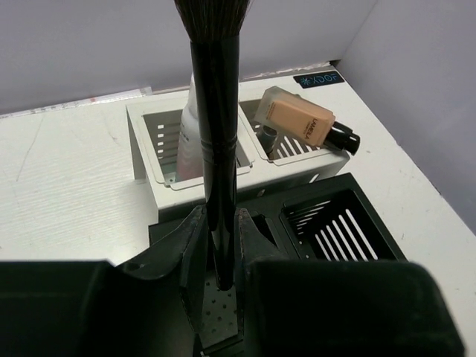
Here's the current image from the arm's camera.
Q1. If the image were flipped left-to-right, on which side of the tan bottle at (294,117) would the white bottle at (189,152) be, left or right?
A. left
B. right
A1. B. right

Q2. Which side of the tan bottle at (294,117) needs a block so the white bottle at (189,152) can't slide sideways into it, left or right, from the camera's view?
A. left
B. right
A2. A. left

